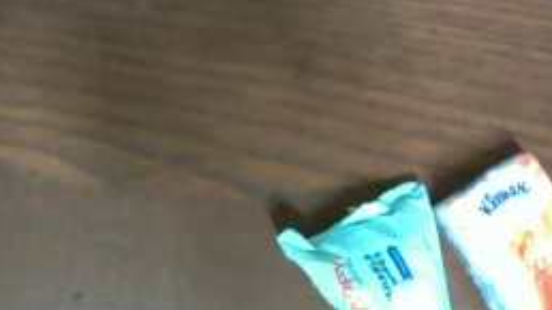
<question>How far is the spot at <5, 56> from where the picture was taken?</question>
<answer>I'd estimate 33.8 centimetres.</answer>
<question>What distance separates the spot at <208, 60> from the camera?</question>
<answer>35.6 centimetres, roughly.</answer>
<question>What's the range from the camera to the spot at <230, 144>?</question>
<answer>Around 34.9 centimetres.</answer>
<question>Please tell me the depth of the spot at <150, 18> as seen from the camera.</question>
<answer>It's 35.5 centimetres away.</answer>
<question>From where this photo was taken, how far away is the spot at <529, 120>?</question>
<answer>37.9 centimetres or so.</answer>
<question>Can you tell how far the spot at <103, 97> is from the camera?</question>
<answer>34.3 centimetres.</answer>
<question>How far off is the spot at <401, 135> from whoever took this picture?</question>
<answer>Approximately 36.5 centimetres.</answer>
